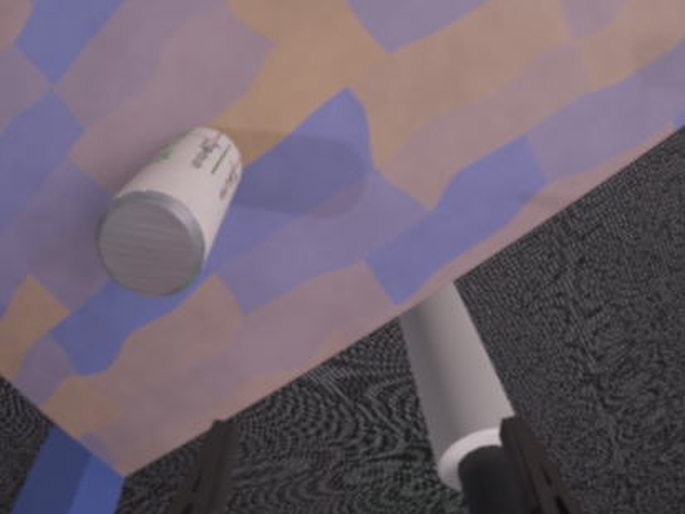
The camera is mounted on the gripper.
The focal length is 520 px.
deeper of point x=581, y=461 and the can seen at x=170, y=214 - point x=581, y=461
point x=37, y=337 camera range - 39.5 cm
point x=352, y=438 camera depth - 171.1 cm
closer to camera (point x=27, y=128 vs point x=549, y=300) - point x=27, y=128
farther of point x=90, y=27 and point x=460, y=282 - point x=460, y=282
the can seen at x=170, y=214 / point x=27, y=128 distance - 19.8 cm
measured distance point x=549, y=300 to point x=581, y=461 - 86.4 cm
